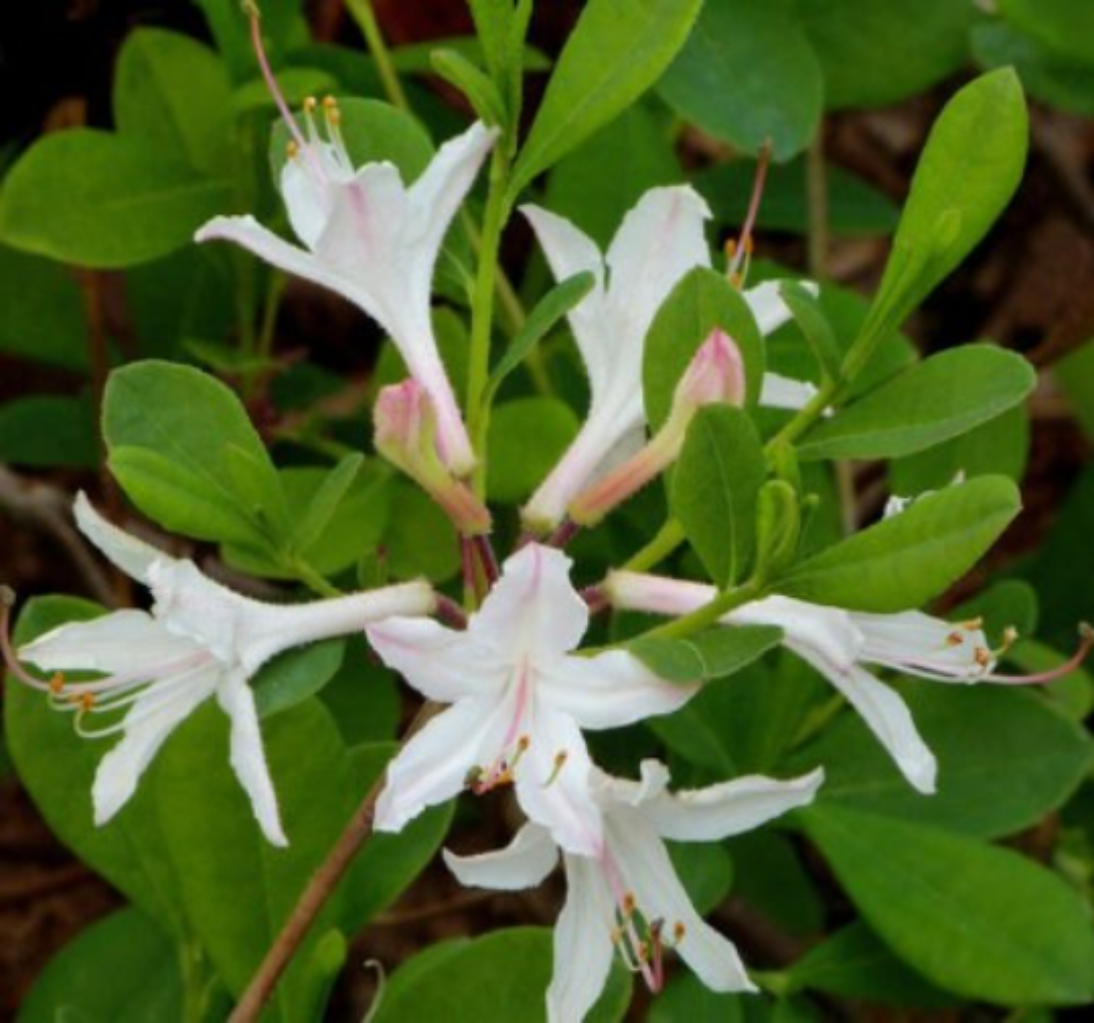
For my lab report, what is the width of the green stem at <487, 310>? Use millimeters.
2 mm
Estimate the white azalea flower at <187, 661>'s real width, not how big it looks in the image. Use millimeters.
42 mm
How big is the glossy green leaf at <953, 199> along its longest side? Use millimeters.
35 mm
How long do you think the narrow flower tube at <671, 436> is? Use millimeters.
24 mm
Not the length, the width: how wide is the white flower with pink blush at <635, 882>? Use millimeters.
33 mm
